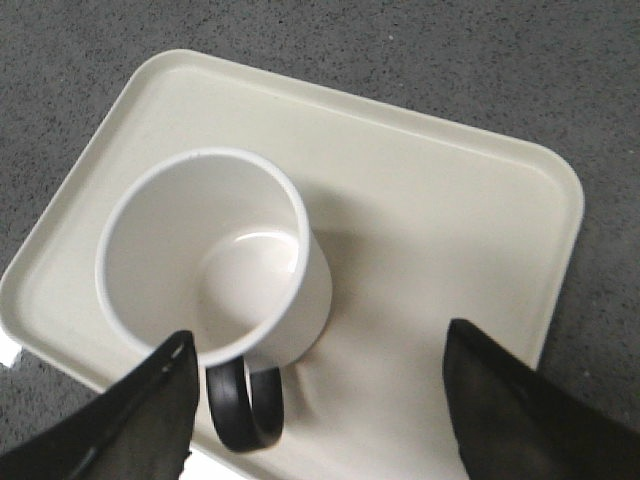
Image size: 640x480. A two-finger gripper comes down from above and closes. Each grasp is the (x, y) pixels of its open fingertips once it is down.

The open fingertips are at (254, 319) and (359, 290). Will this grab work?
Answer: No

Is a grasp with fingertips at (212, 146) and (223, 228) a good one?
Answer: Yes

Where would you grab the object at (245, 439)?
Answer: [[275, 242], [321, 188]]

